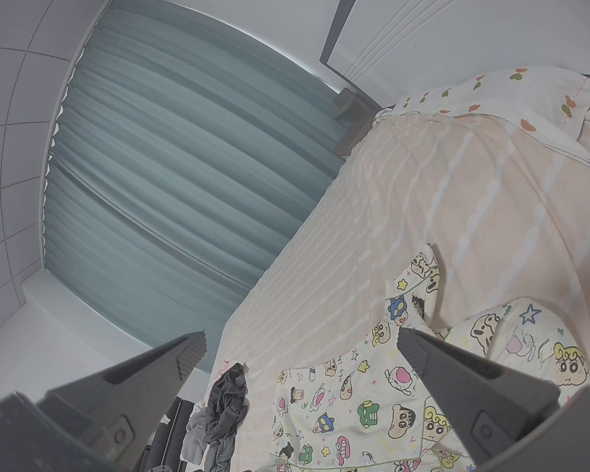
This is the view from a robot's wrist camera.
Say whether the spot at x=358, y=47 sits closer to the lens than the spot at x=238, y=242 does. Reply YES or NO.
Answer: YES
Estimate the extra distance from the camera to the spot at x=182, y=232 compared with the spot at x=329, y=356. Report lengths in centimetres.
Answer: 114.7
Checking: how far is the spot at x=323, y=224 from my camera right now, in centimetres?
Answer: 93.1
